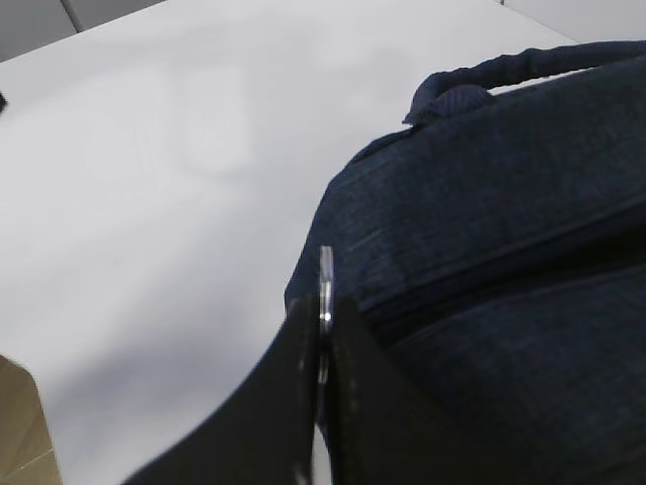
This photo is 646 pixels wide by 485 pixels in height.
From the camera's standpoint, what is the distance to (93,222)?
44.2 cm

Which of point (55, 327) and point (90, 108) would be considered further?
point (90, 108)

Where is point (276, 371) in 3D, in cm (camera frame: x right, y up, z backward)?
(-0.8, -2.5, -8.4)

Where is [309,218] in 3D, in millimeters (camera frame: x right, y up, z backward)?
(-13, 5, -417)

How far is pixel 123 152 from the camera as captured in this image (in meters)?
0.50

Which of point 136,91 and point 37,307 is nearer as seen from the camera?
point 37,307

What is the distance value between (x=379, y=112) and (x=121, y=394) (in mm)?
335

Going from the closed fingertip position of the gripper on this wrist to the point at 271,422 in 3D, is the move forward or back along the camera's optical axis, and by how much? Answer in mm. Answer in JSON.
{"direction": "back", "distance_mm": 52}

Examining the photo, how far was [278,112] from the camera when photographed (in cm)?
51.3

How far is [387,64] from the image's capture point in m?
0.55

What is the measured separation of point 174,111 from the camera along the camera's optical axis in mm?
533

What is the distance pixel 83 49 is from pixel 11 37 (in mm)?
425

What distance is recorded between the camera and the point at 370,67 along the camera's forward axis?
0.55 meters

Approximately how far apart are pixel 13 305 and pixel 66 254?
0.06 meters

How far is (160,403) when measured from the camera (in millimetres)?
330

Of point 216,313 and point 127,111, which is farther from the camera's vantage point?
point 127,111

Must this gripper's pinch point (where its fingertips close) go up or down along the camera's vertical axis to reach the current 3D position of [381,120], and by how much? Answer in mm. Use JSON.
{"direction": "up", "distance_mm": 127}

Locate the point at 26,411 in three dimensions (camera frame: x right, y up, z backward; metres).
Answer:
(-0.671, -0.422, -1.122)

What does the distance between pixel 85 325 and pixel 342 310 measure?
0.33m

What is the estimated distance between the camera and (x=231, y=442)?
0.211 feet

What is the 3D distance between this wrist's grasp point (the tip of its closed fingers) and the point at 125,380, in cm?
27.4

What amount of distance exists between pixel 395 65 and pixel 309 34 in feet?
0.41

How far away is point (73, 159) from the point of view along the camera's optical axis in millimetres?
501

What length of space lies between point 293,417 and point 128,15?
73.6 cm

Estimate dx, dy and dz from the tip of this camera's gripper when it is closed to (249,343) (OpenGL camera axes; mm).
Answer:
(-52, -59, -229)
